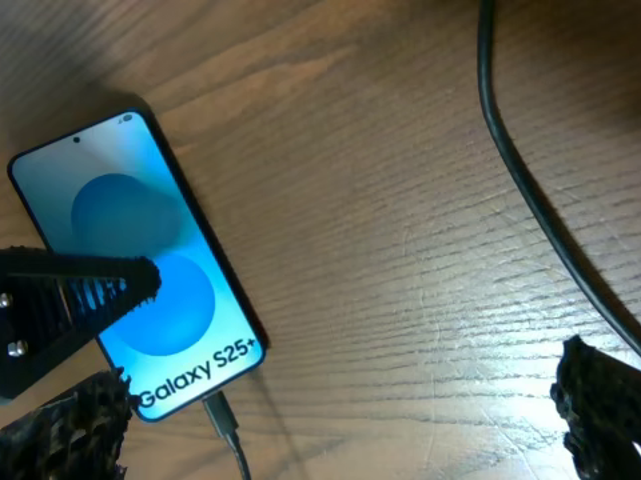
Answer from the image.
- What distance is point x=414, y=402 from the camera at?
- 210 millimetres
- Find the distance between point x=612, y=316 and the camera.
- 158 millimetres
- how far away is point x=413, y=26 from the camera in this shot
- 163 millimetres
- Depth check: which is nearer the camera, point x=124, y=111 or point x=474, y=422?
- point x=474, y=422
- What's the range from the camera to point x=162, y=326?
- 240 millimetres
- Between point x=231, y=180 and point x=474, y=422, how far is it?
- 165 millimetres
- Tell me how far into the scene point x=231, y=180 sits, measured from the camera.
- 224 millimetres
